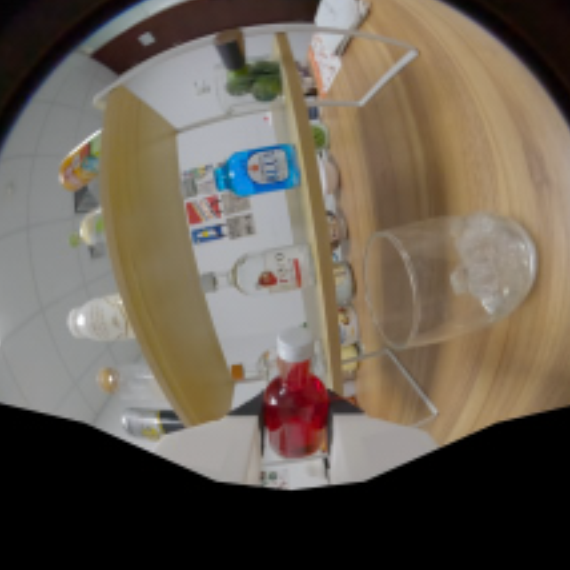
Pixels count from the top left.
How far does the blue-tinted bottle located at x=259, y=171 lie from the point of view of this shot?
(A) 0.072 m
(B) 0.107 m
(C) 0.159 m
(C)
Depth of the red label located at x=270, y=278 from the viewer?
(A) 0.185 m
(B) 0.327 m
(A)
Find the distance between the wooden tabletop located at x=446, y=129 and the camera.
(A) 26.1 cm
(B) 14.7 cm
(B)
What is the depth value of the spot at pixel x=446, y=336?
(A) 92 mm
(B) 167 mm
(A)
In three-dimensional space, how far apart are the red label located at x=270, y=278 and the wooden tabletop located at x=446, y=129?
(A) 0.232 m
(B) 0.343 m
(A)
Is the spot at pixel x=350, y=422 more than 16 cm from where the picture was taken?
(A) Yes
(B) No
(B)
